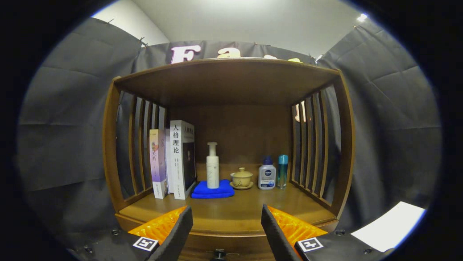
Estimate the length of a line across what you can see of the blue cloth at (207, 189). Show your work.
Real size ≈ 12.0 cm
Endpoints: (193, 190), (232, 188)
Size in pixels = √((232 - 193)² + (190 - 188)²) = 39 px
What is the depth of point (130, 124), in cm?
34.0
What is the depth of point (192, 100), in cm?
48.4
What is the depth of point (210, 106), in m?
0.57
